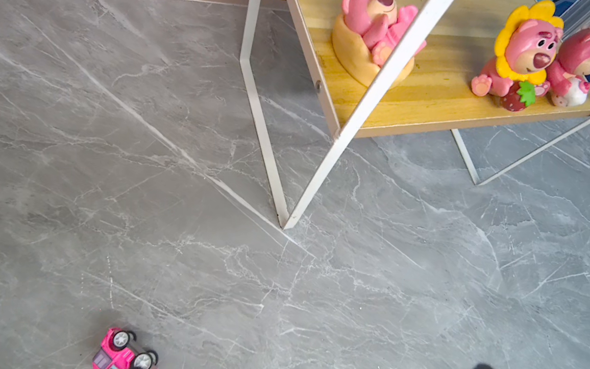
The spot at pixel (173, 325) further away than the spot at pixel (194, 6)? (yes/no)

no

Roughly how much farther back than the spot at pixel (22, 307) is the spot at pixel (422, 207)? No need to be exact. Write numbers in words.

one hundred forty-six millimetres

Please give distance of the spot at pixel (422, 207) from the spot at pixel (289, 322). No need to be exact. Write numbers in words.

two hundred nine millimetres

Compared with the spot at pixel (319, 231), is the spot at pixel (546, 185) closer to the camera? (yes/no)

no

